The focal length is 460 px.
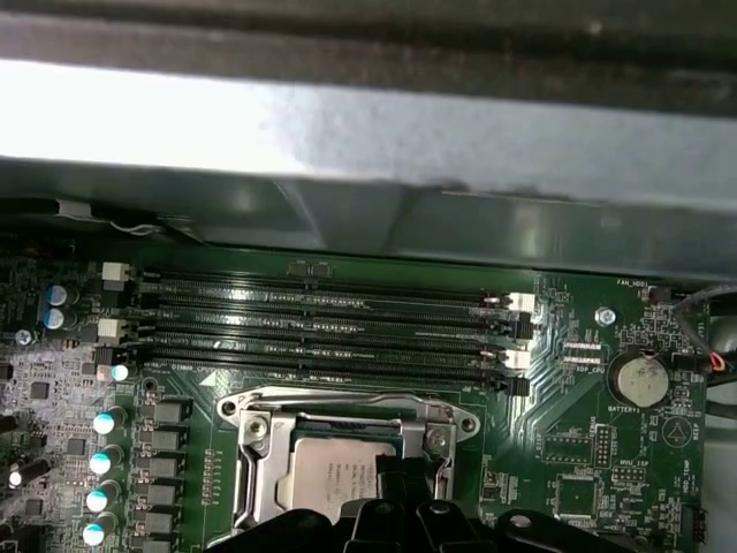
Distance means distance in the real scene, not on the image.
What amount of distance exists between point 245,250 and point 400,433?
0.093 m

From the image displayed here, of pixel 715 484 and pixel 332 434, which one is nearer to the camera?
pixel 332 434

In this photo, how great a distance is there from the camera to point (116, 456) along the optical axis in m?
0.174

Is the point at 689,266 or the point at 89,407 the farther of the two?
the point at 89,407

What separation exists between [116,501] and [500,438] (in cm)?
15.2

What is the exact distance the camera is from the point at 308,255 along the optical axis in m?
0.180

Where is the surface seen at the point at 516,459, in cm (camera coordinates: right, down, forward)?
(5.9, 7.0, 18.0)

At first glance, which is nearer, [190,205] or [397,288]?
[190,205]

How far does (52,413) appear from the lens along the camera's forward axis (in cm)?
17.7

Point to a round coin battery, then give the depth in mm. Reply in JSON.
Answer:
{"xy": [637, 378], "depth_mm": 175}

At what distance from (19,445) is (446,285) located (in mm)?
179

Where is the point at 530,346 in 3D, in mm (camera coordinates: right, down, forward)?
(65, 25, 181)

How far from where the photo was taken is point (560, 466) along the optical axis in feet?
0.590

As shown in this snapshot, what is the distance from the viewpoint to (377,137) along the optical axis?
0.032m

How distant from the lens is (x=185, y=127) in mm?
32

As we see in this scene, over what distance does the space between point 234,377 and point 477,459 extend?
3.97 inches

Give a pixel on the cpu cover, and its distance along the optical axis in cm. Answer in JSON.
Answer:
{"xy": [347, 404], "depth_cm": 17.7}

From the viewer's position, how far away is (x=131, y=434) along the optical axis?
0.177 meters

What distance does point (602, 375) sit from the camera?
0.181 metres
